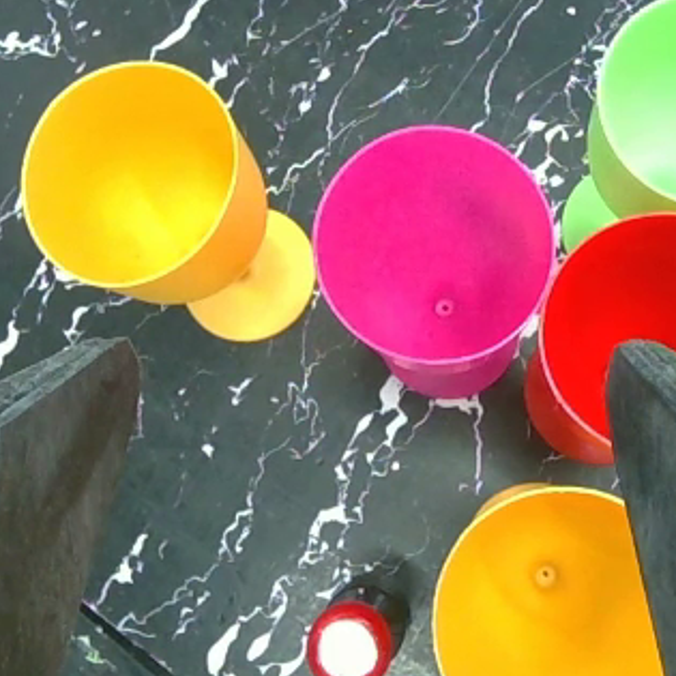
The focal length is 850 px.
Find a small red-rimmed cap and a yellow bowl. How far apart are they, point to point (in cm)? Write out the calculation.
Small red-rimmed cap: at (348, 640), depth ≈ 34.0 cm
Yellow bowl: at (548, 659), depth ≈ 31.8 cm
Difference in the image plane ≈ 7.7 cm
Depth difference = 34.0 - 31.8 = 2.2 cm
Straight-line distance = √(difference in the image plane² + depth difference²) = √(7.7² + 2.2²) = 8.0 cm
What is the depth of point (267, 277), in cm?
45.2
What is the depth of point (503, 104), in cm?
47.2
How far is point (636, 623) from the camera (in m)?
0.302
